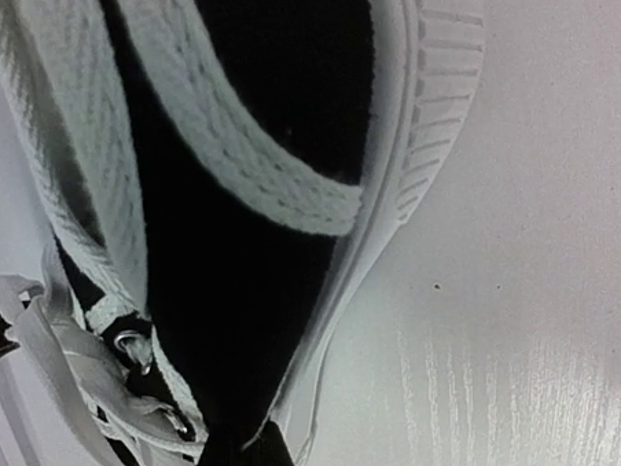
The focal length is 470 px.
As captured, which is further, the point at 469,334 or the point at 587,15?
the point at 469,334

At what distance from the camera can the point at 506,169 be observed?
3.86 inches

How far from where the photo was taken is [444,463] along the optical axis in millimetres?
127

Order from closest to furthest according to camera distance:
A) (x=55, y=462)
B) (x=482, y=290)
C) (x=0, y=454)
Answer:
(x=482, y=290) < (x=55, y=462) < (x=0, y=454)

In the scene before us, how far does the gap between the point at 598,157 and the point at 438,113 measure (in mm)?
36

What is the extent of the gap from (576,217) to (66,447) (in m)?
0.387

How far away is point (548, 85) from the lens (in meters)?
0.088

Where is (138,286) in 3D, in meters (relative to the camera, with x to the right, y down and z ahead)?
(-0.026, 0.008, 0.069)

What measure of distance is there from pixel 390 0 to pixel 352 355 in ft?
0.314

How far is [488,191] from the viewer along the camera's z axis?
102 millimetres

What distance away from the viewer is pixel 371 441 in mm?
140

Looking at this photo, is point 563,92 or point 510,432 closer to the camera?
point 563,92

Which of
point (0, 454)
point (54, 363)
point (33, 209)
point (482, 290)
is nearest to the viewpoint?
point (482, 290)

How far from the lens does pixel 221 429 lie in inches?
3.29

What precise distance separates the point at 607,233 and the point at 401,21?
6.2 cm

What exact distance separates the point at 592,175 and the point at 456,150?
31 mm

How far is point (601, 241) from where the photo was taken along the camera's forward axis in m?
0.090

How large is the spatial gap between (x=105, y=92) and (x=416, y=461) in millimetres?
131

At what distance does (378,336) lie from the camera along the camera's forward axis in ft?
0.421

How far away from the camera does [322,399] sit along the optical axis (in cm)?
14.6

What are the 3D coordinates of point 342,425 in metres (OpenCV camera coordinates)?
(0.012, 0.062, 0.145)

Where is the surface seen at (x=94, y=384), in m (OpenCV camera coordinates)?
(-0.063, 0.046, 0.125)

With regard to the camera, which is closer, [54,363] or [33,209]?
[54,363]
